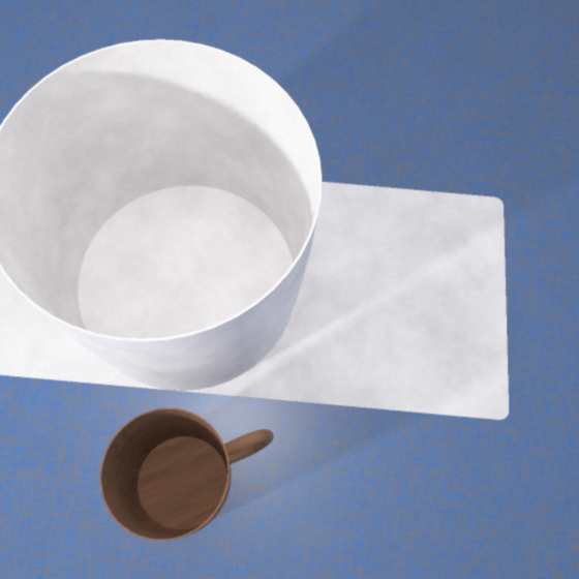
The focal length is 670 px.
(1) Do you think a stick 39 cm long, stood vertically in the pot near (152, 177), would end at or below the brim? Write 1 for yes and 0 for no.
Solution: 0
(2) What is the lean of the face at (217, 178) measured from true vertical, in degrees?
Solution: 4
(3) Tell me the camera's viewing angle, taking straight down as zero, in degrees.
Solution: 20
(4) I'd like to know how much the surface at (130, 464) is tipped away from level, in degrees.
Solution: 85
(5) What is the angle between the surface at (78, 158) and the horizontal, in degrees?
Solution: 87
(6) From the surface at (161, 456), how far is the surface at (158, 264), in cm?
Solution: 19
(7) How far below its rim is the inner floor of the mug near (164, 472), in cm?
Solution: 11
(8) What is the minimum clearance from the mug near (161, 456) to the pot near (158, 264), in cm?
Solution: 3
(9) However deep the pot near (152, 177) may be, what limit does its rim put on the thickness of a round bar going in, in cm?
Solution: 24
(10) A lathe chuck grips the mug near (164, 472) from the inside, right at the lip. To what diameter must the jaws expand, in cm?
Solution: 9
